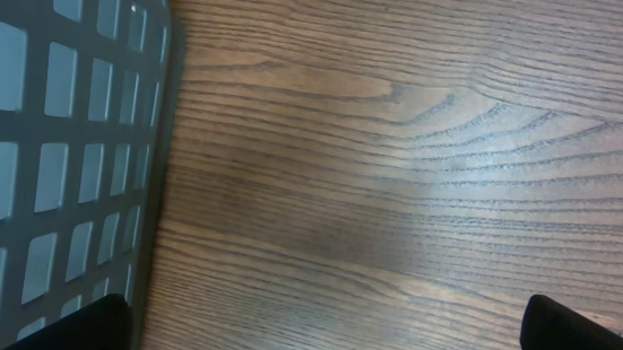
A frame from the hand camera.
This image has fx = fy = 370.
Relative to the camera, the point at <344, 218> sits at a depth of 10 inches.
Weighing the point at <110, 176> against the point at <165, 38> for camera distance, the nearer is the point at <110, 176>.
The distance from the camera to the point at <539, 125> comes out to 9 inches.
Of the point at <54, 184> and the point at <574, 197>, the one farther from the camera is the point at <574, 197>.
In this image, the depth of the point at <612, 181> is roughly 9 inches.
